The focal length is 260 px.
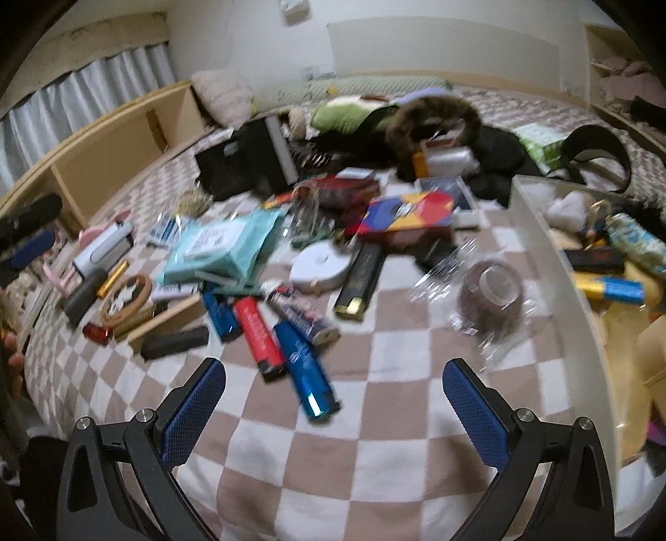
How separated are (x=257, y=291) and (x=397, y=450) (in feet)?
0.540

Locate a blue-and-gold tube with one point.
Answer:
(610, 289)

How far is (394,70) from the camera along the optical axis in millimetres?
831

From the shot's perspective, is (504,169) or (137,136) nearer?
(504,169)

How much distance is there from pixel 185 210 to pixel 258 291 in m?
0.278

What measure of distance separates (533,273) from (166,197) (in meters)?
0.685

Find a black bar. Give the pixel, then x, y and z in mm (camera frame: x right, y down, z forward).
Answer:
(362, 279), at (21, -6, 202)

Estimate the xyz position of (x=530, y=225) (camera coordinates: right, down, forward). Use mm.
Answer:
(174, -55, 177)

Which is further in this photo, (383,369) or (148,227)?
(148,227)

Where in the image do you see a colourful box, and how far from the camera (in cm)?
(410, 217), 21.2 cm

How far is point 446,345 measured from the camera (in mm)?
156

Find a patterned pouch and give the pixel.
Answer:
[637,241]

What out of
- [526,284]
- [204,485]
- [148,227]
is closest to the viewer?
[204,485]

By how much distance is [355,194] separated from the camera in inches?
9.96

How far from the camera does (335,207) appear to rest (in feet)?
0.881

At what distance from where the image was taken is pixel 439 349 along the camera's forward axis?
155mm

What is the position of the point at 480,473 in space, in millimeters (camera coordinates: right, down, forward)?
(78, 101, 95)

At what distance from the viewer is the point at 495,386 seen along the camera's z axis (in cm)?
12.7

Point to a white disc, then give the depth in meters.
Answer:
[321,264], 0.218 meters

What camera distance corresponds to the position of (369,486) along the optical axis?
0.348ft

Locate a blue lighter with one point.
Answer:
(306, 377)

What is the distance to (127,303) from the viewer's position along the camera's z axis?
245 mm
